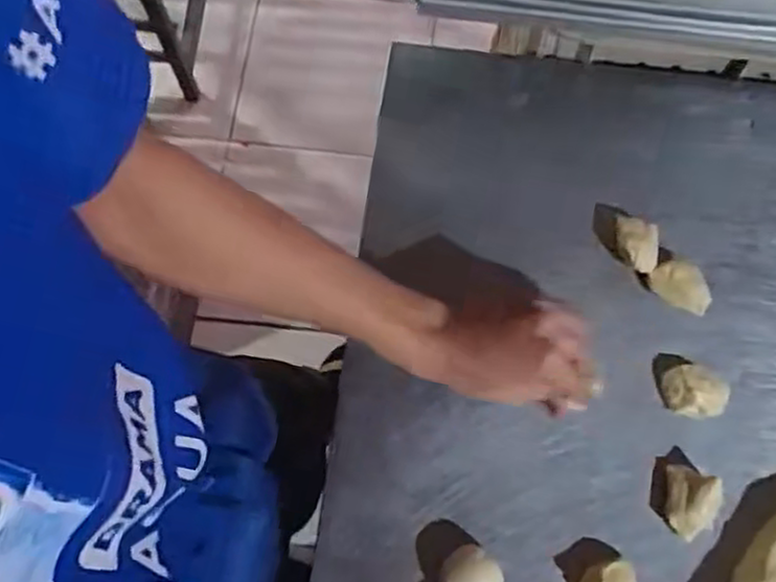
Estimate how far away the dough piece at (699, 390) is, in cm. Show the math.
Endpoints: (659, 390), (730, 390)
Physical size ≈ 5.4 cm
Size in pixels = 730 - 659 = 71 px
Focal length ≈ 750 px
Depth = focal length * physical size / size in pixels = 750 * 5.4 / 71 = 57.0 cm
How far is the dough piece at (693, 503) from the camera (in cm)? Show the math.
Endpoints: (688, 466), (688, 542)
Physical size ≈ 5.5 cm
Size in pixels = 542 - 466 = 76 px
Depth = focal length * physical size / size in pixels = 750 * 5.5 / 76 = 54.3 cm
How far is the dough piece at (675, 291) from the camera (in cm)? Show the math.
Endpoints: (648, 274), (710, 306)
Physical size ≈ 5.4 cm
Size in pixels = sqrt((710 - 648)^2 + (306 - 274)^2) = 70 px
Depth = focal length * physical size / size in pixels = 750 * 5.4 / 70 = 57.9 cm
